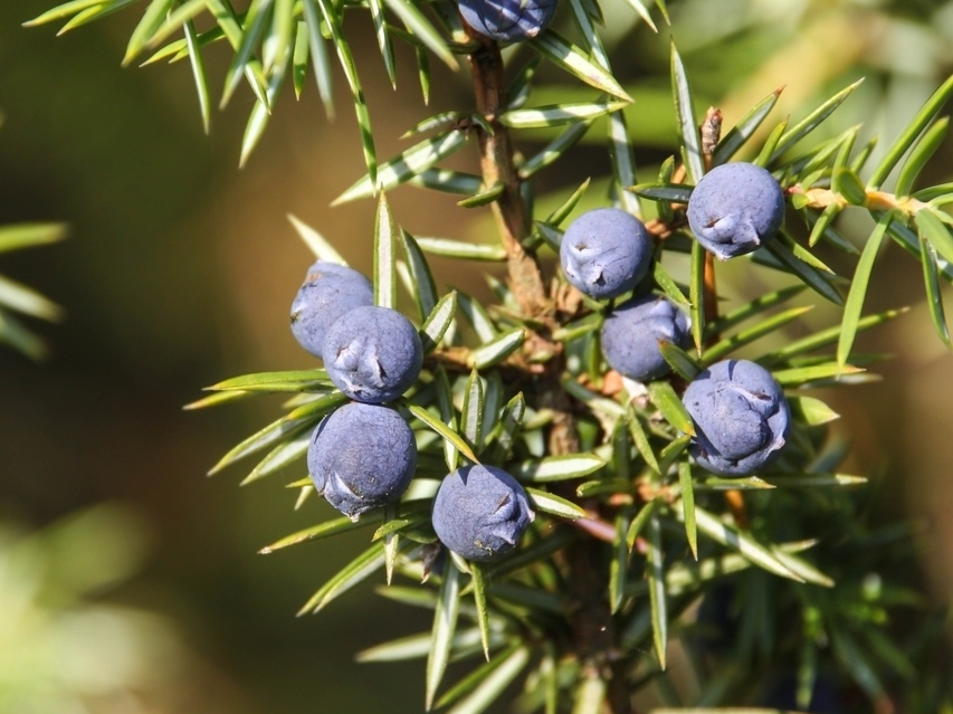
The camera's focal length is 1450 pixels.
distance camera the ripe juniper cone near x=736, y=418 93 millimeters
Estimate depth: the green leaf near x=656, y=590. 104 millimeters
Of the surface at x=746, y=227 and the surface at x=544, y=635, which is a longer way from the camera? the surface at x=544, y=635
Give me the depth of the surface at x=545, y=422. 105 millimeters
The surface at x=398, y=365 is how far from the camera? 91 millimeters
